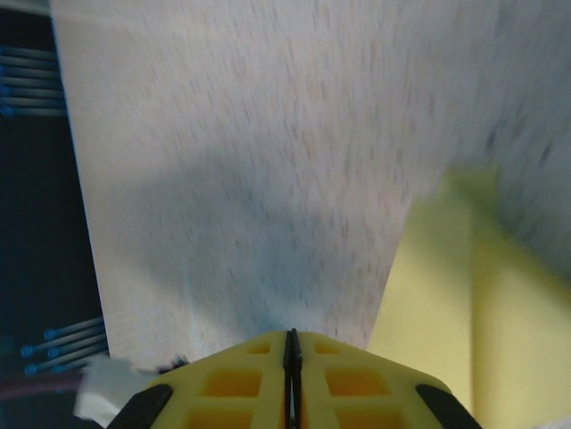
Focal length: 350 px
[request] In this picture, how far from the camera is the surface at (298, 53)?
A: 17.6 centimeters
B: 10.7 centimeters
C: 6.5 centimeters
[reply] A
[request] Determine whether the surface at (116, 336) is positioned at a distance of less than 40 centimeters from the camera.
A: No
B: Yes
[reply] A
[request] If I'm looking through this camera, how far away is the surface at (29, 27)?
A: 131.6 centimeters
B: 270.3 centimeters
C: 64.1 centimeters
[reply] C
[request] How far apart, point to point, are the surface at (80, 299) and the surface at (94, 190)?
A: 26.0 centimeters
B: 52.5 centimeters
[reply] A
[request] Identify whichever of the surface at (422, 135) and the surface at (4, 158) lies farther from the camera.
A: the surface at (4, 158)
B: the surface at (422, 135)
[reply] A
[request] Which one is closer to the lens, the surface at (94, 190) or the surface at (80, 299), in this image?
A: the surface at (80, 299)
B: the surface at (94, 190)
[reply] B
